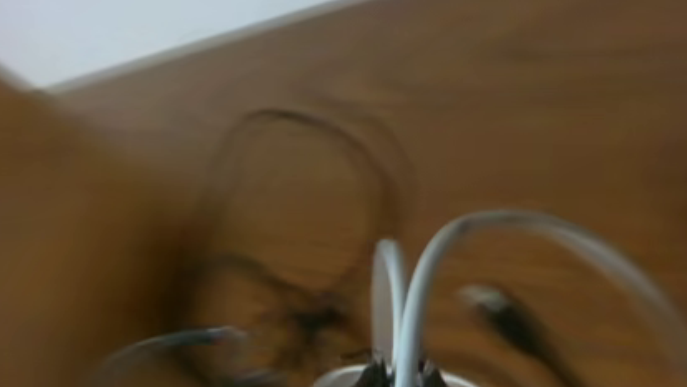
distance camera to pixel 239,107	55.8 cm
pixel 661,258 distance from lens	23.7 cm
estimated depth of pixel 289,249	39.9 cm
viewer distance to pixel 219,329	39.9 cm
